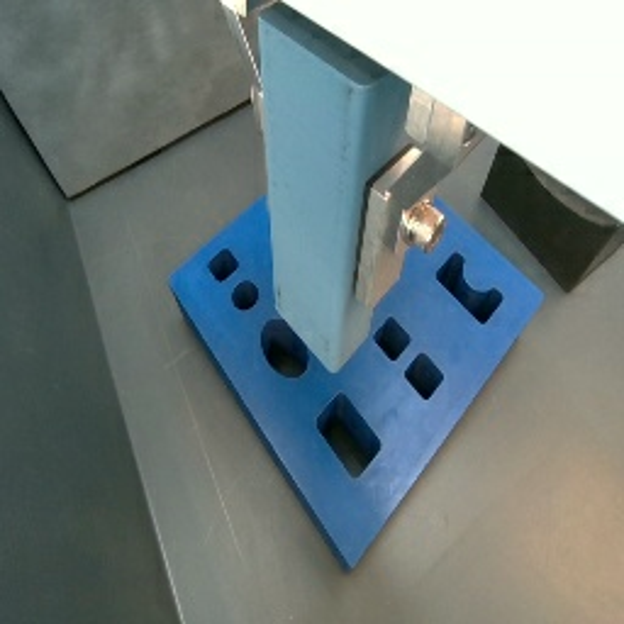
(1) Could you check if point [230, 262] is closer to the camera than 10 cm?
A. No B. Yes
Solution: A. No
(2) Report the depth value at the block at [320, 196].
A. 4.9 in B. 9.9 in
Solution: A. 4.9 in
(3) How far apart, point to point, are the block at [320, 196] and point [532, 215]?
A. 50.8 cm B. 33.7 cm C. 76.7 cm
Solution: B. 33.7 cm
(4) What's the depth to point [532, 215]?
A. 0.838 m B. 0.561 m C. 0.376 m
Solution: C. 0.376 m
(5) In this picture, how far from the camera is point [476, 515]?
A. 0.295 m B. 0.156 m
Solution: A. 0.295 m
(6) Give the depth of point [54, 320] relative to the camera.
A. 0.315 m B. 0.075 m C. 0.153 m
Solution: A. 0.315 m
